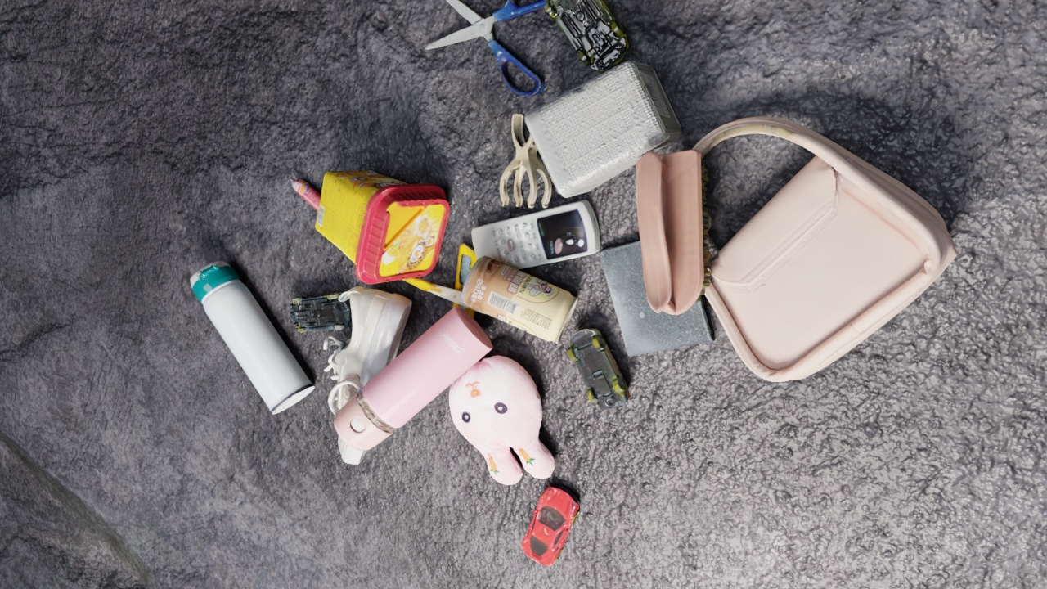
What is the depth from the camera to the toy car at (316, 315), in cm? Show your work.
Opposite edges: (289, 313), (350, 310)
Real size across the line of sight ≈ 7.9 cm
Apparent size = sqrt((350 - 289)^2 + (313 - 310)^2) = 61 px
Focal length ≈ 750 px
Depth = focal length * real size / apparent size = 750 * 7.9 / 61 = 97.1 cm
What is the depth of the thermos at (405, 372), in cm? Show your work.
Opposite edges: (342, 442), (477, 323)
Real size across the line of sight ≈ 20.7 cm
Apparent size = sqrt((477 - 342)^2 + (442 - 323)^2) = 180 px
Depth = focal length * real size / apparent size = 750 * 20.7 / 180 = 86.2 cm
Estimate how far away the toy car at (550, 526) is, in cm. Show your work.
Opposite edges: (564, 490), (535, 561)
Real size across the line of sight ≈ 9.2 cm
Apparent size = sqrt((564 - 535)^2 + (561 - 490)^2) = 77 px
Depth = focal length * real size / apparent size = 750 * 9.2 / 77 = 89.6 cm
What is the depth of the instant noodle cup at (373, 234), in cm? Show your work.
Opposite edges: (314, 226), (446, 225)
Real size across the line of sight ≈ 15.2 cm
Apparent size = sqrt((446 - 314)^2 + (226 - 225)^2) = 132 px
Depth = focal length * real size / apparent size = 750 * 15.2 / 132 = 86.4 cm
